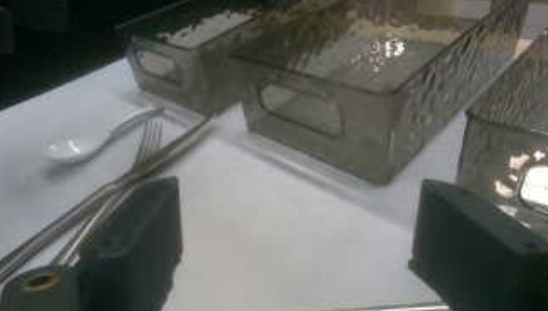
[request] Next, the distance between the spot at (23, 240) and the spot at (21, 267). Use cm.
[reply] 3.0 cm
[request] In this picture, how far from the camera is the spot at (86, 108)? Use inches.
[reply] 17.6 in
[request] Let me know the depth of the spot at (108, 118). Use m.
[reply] 0.420 m
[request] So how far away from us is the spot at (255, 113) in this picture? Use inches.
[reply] 13.1 in
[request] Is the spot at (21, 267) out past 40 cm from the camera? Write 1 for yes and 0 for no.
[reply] 0
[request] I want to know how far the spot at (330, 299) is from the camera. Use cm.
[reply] 20.5 cm
